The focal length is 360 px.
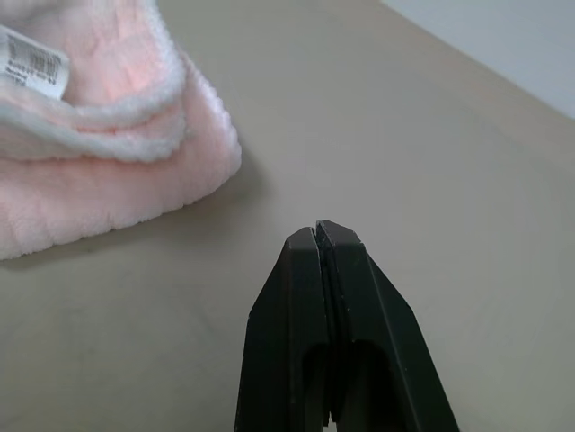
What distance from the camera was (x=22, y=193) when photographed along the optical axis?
0.146 metres

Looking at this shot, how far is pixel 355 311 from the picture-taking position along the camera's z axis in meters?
0.062

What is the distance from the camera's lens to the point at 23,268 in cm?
15.0

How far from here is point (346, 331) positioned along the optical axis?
0.197 feet

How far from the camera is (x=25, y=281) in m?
0.147

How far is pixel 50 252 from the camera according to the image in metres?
0.156

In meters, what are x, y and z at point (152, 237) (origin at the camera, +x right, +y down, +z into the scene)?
(-0.064, 0.011, 0.174)

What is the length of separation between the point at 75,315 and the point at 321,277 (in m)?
0.123

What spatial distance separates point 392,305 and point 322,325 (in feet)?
0.049

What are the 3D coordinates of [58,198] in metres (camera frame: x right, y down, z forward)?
(-0.097, -0.007, 0.153)

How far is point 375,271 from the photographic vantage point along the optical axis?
0.072 metres

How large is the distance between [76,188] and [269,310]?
13.0 cm

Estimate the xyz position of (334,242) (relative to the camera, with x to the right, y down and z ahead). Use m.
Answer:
(0.011, 0.006, 0.076)

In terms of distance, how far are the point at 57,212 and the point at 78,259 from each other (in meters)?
0.022

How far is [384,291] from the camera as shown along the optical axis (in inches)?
2.69

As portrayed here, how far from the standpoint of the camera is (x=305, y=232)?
89 mm
